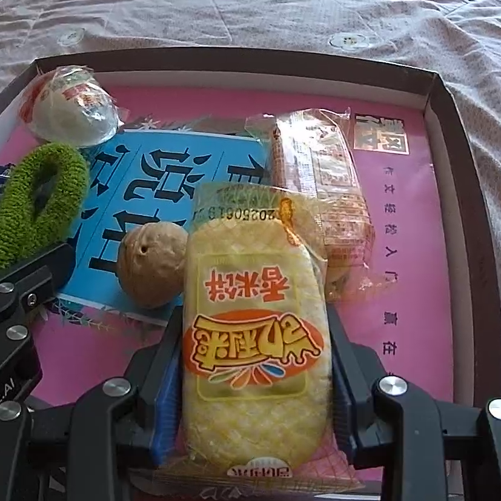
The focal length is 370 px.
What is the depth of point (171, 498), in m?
0.104
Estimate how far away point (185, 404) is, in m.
0.085
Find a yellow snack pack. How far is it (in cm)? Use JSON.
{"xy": [254, 314], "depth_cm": 9.7}
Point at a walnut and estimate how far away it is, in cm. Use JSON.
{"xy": [150, 268], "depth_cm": 13.3}
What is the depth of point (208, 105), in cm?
23.3
